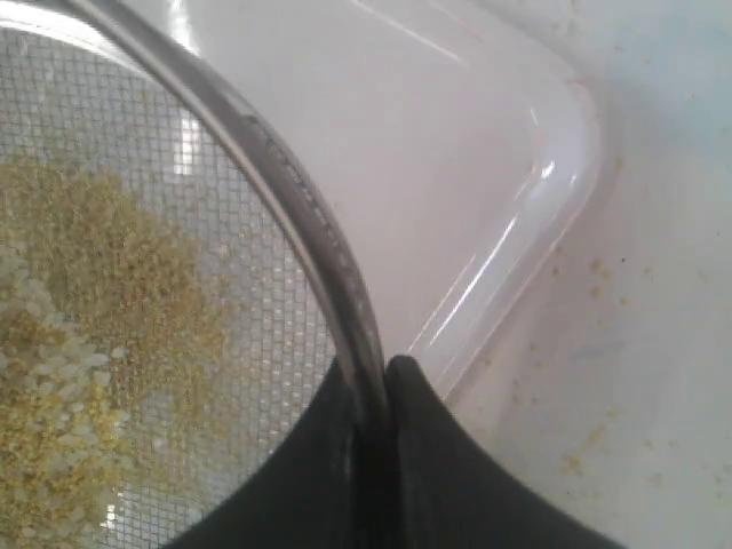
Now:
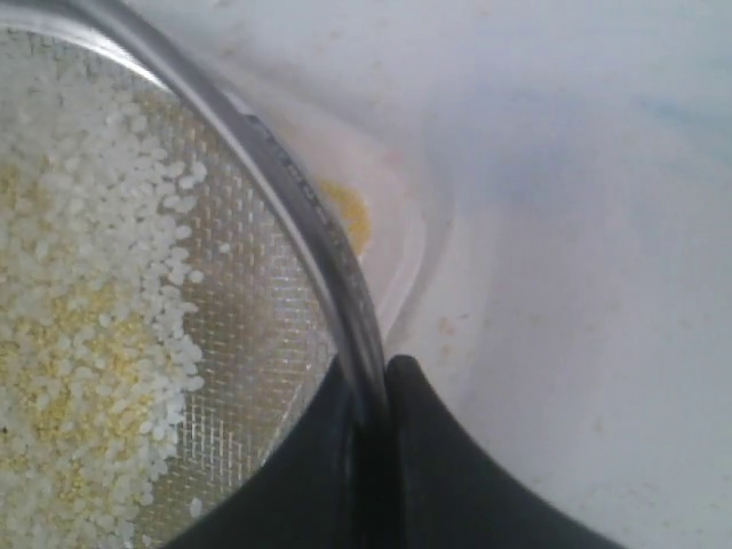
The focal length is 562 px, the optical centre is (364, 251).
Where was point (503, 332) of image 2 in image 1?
[664, 284]
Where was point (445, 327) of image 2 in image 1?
[601, 269]
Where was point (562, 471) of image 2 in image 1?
[695, 443]
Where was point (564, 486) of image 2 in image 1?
[694, 460]
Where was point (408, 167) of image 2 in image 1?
[600, 90]
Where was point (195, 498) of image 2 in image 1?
hidden
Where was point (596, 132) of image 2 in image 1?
out of view
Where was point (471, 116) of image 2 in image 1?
[680, 44]
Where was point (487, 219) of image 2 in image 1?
[673, 159]
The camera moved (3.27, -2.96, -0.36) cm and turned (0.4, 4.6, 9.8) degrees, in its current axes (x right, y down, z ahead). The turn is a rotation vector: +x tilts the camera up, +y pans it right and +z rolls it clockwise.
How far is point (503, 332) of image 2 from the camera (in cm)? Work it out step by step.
Same point in image 1: (664, 284)
Lens distortion: small
Without the rotation = (664, 284) rotated by (-0.4, -4.6, -9.8) degrees = (610, 241)
Disparity in x = 610 - 503 = 107 px
Pixels from centre = 610 - 364 = 246 px
Depth = (focal length · move right - pixels from centre · move ahead) / disparity = (562 · 3.27 - 246 · (-0.36)) / 107 = (1837.74 - (-88.56)) / 107 = 1926.3 / 107 = 18.0 cm
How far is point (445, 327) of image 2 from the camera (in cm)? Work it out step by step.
Same point in image 1: (601, 269)
Lens distortion: small
Without the rotation = (601, 269) rotated by (-0.4, -4.6, -9.8) degrees = (550, 237)
Disparity in x = 550 - 445 = 105 px
Pixels from centre = 550 - 364 = 186 px
Depth = (focal length · move right - pixels from centre · move ahead) / disparity = (562 · 3.27 - 186 · (-0.36)) / 105 = (1837.74 - (-66.96)) / 105 = 1904.7 / 105 = 18.1 cm
